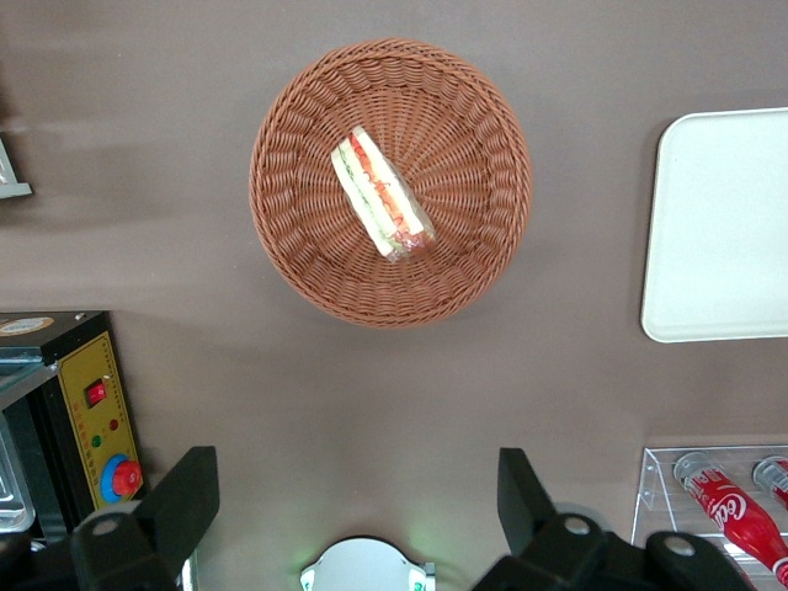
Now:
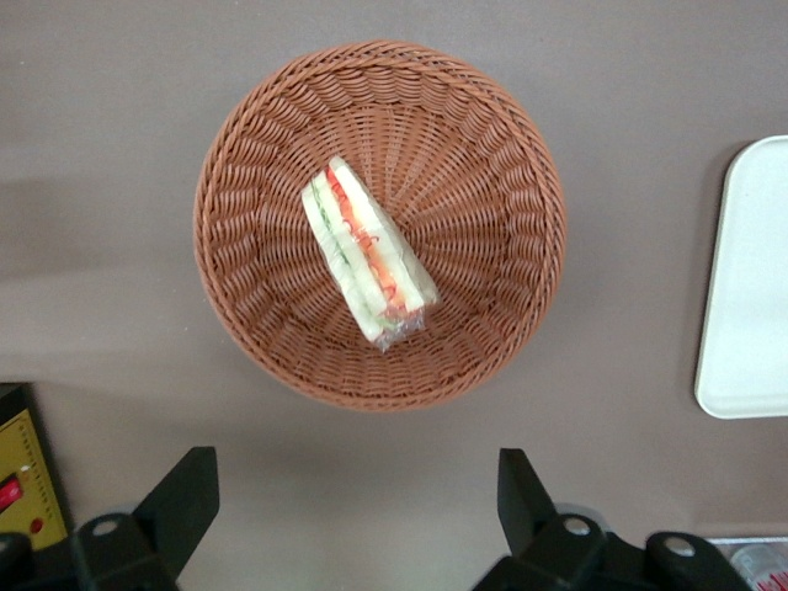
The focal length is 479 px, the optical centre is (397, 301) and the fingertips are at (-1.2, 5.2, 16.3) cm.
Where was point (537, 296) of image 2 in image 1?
[510, 235]
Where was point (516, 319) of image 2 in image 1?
[495, 254]
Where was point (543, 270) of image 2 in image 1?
[515, 214]
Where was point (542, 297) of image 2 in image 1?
[514, 235]
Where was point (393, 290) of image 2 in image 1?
[401, 219]
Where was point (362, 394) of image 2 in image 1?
[375, 314]
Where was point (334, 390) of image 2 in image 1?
[353, 311]
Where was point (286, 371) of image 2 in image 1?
[316, 294]
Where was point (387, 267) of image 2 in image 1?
[396, 204]
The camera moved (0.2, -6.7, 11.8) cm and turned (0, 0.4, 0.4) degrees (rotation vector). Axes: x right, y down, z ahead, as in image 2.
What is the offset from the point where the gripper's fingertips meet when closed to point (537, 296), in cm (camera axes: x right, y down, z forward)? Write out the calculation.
Same point in image 1: (510, 235)
Lens distortion: small
With the camera's turn undone = (510, 235) rotated by (0, -0.4, -0.4) degrees = (506, 234)
Disparity in y = 234 - 296 = -62 px
Pixels from centre = 234 - 301 = -67 px
Depth = (focal length × move down - pixels from centre × move ahead) / disparity = (479 × (-6.7) - (-67) × 11.8) / (-62) = (-3209.3 - (-790.6)) / (-62) = -2418.7 / (-62) = 39.0 cm
Right of the camera = (x - centre x) × depth / focal length = (537 - 397) × 39.0 / 479 = 11.4 cm
Down from the camera = (y - centre y) × depth / focal length = (296 - 301) × 39.0 / 479 = -0.4 cm
Offset = (right, down, depth) - fingertips = (11.4, -0.4, 39.0) - (-1.2, 5.2, 16.3) = (12.6, -5.6, 22.7) cm
Would the fingertips close on that exact spot? no
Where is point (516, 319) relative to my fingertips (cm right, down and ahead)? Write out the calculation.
Same point in image 1: (495, 254)
Lens distortion: small
With the camera's turn undone = (495, 254) rotated by (0, -0.4, -0.4) degrees = (491, 253)
Disparity in y = 253 - 319 = -66 px
Pixels from centre = 253 - 301 = -48 px
Depth = (focal length × move down - pixels from centre × move ahead) / disparity = (479 × (-6.7) - (-48) × 11.8) / (-66) = (-3209.3 - (-566.4)) / (-66) = -2642.9 / (-66) = 40.0 cm
Right of the camera = (x - centre x) × depth / focal length = (516 - 397) × 40.0 / 479 = 9.9 cm
Down from the camera = (y - centre y) × depth / focal length = (319 - 301) × 40.0 / 479 = 1.5 cm
Offset = (right, down, depth) - fingertips = (9.9, 1.5, 40.0) - (-1.2, 5.2, 16.3) = (11.1, -3.7, 23.7) cm
Would the fingertips close on that exact spot? no
